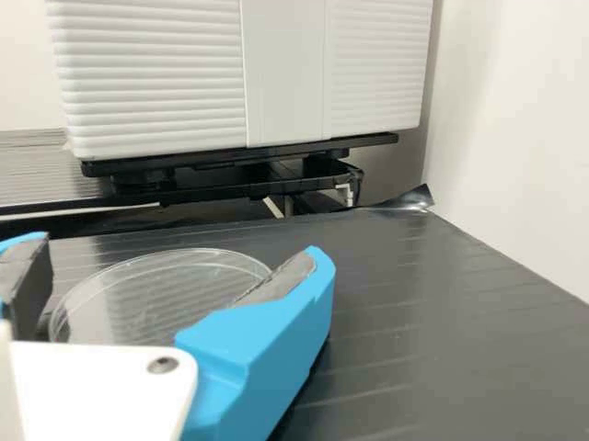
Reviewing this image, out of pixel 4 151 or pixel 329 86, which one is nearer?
pixel 329 86

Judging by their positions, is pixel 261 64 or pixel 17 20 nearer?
pixel 261 64

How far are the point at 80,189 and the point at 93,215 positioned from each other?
32 mm

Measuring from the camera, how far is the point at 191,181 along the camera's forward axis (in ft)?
1.280

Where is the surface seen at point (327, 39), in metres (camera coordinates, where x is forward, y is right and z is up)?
(0.330, 0.026, 0.143)

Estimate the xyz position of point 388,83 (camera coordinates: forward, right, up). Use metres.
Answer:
(0.369, 0.084, 0.122)

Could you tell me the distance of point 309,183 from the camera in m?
0.402

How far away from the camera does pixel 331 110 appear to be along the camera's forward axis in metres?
0.356

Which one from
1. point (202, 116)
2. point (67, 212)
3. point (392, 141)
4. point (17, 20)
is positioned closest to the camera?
point (202, 116)

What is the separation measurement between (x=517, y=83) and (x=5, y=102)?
94.5 centimetres

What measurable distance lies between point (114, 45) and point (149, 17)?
29mm

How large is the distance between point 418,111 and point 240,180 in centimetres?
18.3

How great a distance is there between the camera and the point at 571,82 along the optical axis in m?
0.272

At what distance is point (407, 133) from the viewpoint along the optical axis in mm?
447

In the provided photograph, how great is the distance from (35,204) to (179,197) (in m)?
0.114

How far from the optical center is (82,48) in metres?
0.264

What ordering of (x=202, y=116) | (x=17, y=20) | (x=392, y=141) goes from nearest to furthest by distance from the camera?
(x=202, y=116), (x=392, y=141), (x=17, y=20)

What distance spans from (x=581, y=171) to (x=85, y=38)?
0.330 m

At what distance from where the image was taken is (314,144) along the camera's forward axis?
0.369 m

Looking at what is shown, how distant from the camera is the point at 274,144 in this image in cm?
35.1

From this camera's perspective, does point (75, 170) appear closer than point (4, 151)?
Yes

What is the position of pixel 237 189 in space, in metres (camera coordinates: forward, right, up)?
(0.385, -0.052, 0.028)

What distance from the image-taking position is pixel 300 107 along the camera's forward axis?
34.3 cm
